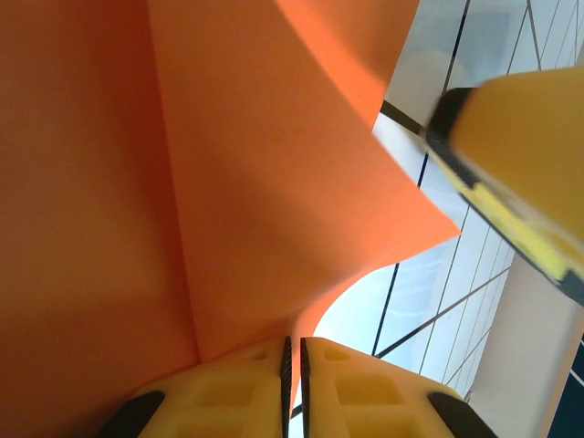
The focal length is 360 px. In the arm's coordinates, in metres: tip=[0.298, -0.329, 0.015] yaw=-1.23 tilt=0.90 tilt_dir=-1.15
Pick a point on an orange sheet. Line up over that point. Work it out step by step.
Orange sheet: pixel (283, 195)
Where the gripper would land: (283, 345)
Offset right in the picture ≈ 0.000 m
Offset up in the picture ≈ 0.042 m
Picture right, in the arm's axes = (cos(yaw), sin(yaw)) = (cos(-1.23), sin(-1.23)) = (0.334, -0.942)
Picture up, in the arm's axes = (-sin(yaw), cos(yaw)) = (0.942, 0.334)
Move = offset right × picture right + offset up × picture up = 0.000 × (0.334, -0.942) + 0.042 × (0.942, 0.334) = (0.040, 0.014) m
Goal = tip + move = (0.298, -0.329) + (0.040, 0.014) = (0.338, -0.315) m
Length of the move = √(0.040² + 0.014²) = 0.042 m
Lined up before moving (within 0.02 m)? 0.042 ≥ 0.02, so no
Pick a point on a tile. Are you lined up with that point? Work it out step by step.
Tile: pixel (349, 323)
Where the gripper would land: (283, 345)
Offset right in the picture ≈ 0.040 m
Offset up in the picture ≈ -0.018 m, ignoring height (the point only appears above the landing spot because of the viewpoint)
Picture right, in the arm's axes = (cos(yaw), sin(yaw)) = (cos(-1.23), sin(-1.23)) = (0.334, -0.942)
Picture up, in the arm's axes = (-sin(yaw), cos(yaw)) = (0.942, 0.334)
Move = offset right × picture right + offset up × picture up = 0.040 × (0.334, -0.942) + (-0.018) × (0.942, 0.334) = (-0.004, -0.044) m
Goal = tip + move = (0.298, -0.329) + (-0.004, -0.044) = (0.294, -0.373) m
Length of the move = √((-0.004)² + (-0.044)²) = 0.044 m
Lined up (within 0.02 m)? 0.044 ≥ 0.02, so no
